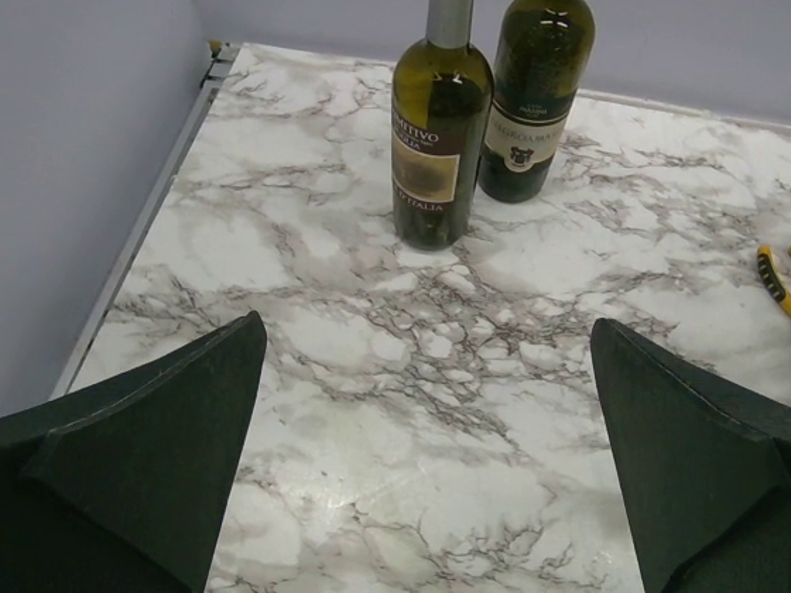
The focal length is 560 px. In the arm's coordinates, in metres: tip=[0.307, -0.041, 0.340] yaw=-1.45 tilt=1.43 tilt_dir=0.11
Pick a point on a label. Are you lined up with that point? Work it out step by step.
Label: at (424, 154)
Going straight down, the gripper lands at: (400, 509)
Offset right in the picture ≈ 0.002 m
Offset up in the picture ≈ 0.224 m
Picture right, in the arm's axes = (cos(yaw), sin(yaw)) = (cos(-1.45), sin(-1.45)) = (0.121, -0.993)
Picture up, in the arm's axes = (-sin(yaw), cos(yaw)) = (0.993, 0.121)
Move = offset right * picture right + offset up * picture up = 0.002 * (0.121, -0.993) + 0.224 * (0.993, 0.121) = (0.223, 0.025) m
Goal = tip + move = (0.307, -0.041) + (0.223, 0.025) = (0.530, -0.016) m
Length of the move = sqrt(0.223^2 + 0.025^2) = 0.224 m
Lined up (within 0.02 m)? 0.224 >= 0.02, so no
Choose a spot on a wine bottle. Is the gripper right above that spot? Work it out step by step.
Wine bottle: at (442, 76)
Going straight down, the gripper lands at: (400, 509)
Offset right in the picture ≈ 0.011 m
Offset up in the picture ≈ 0.238 m
Picture right, in the arm's axes = (cos(yaw), sin(yaw)) = (cos(-1.45), sin(-1.45)) = (0.121, -0.993)
Picture up, in the arm's axes = (-sin(yaw), cos(yaw)) = (0.993, 0.121)
Move = offset right * picture right + offset up * picture up = 0.011 * (0.121, -0.993) + 0.238 * (0.993, 0.121) = (0.238, 0.018) m
Goal = tip + move = (0.307, -0.041) + (0.238, 0.018) = (0.545, -0.023) m
Length of the move = sqrt(0.238^2 + 0.018^2) = 0.239 m
Lined up (within 0.02 m)? 0.239 >= 0.02, so no
